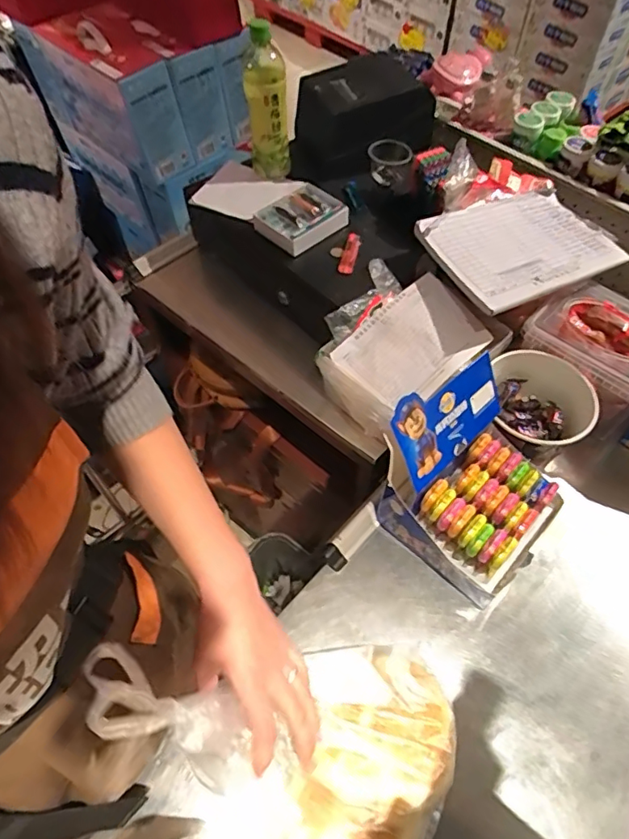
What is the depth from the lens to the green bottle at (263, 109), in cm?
83.9
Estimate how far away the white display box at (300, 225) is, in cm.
82.8
